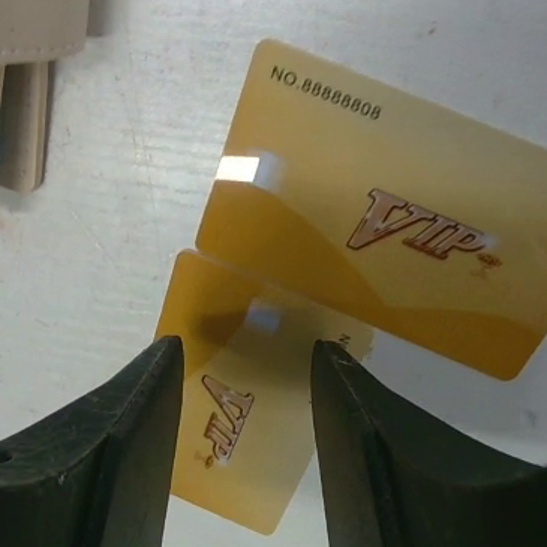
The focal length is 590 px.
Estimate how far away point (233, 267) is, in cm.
14.8
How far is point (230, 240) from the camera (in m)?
0.14
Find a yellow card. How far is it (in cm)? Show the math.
Pixel: (408, 216)
Endpoints: (368, 322), (452, 112)
Size in pixels = √((452 − 368)² + (322 − 112)²) = 226 px
Actual size ≈ 5.3 cm
Distance from the camera = focal length × actual size ÷ size in pixels = 590 × 5.3 ÷ 226 = 13.8 cm
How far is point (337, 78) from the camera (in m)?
0.12
